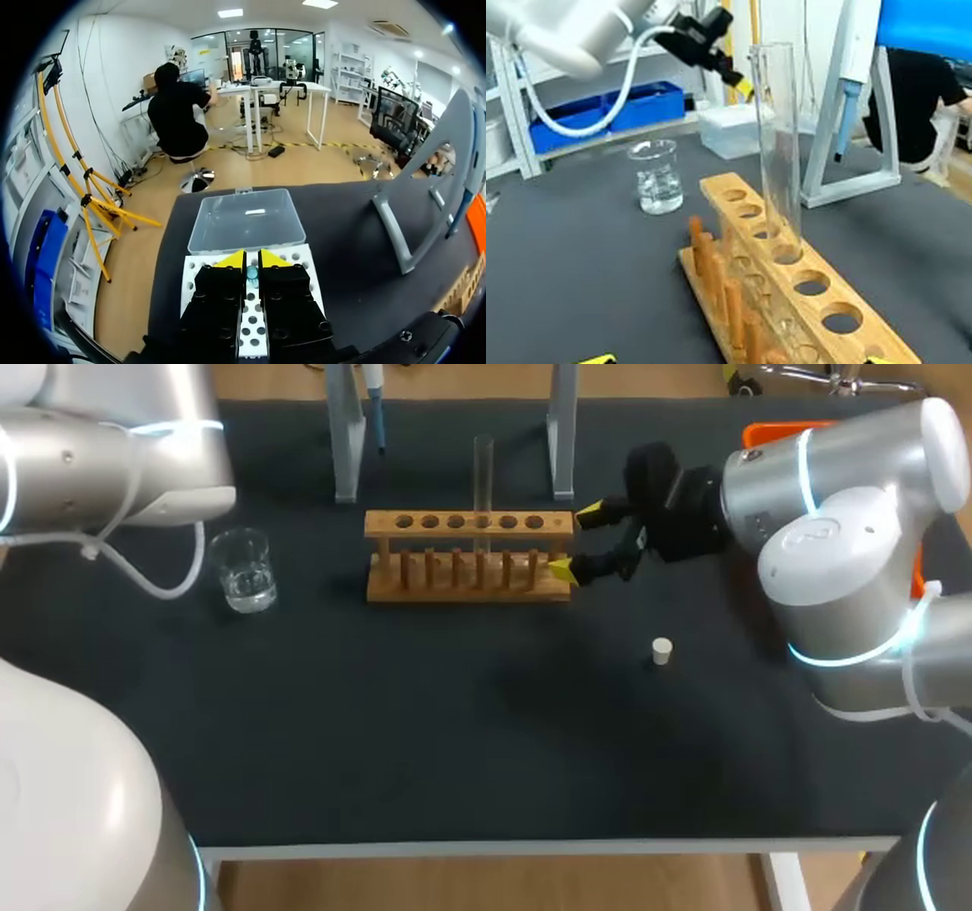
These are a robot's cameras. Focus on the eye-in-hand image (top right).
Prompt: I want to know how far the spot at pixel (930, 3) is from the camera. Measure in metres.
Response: 0.246 m

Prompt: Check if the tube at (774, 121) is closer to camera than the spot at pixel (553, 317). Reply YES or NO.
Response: YES

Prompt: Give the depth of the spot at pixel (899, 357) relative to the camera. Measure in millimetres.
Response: 125 mm

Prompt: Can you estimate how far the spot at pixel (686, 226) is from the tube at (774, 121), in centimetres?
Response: 26.4 cm

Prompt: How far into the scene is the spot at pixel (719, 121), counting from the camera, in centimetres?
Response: 58.2 cm

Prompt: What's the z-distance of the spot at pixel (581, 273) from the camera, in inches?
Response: 13.5 in

